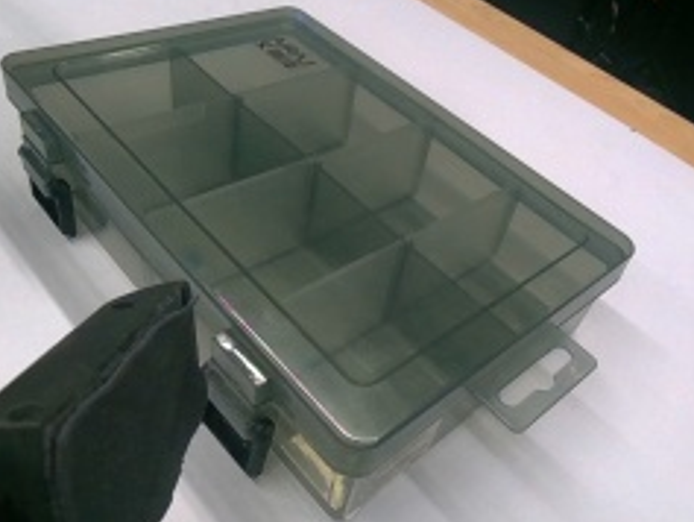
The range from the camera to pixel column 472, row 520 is 0.184 metres.
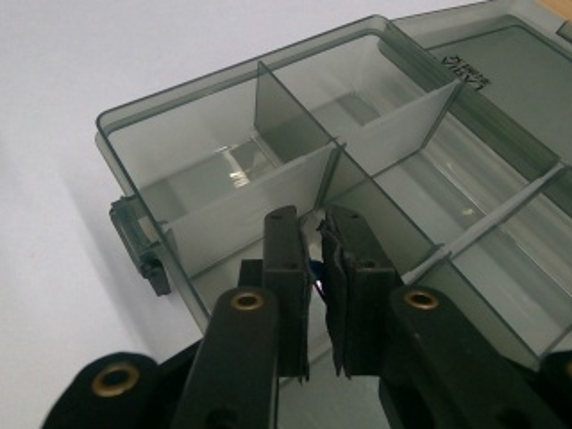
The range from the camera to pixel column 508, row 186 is 0.170 metres.
